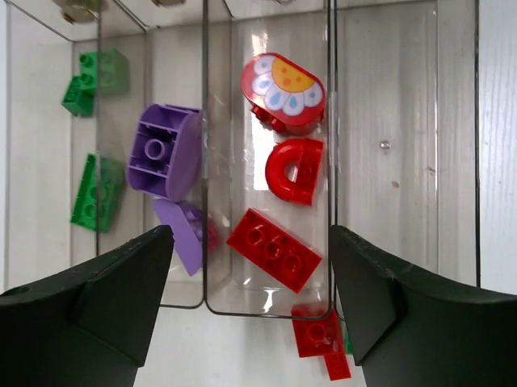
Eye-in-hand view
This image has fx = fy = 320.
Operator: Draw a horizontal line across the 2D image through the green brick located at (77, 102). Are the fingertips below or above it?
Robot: The fingertips appear below the green brick located at (77, 102) in the 2D image.
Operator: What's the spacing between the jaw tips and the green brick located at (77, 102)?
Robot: 219 mm away.
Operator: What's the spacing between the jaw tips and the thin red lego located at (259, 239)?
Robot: 83 mm away.
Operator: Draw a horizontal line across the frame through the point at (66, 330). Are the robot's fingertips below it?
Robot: No.
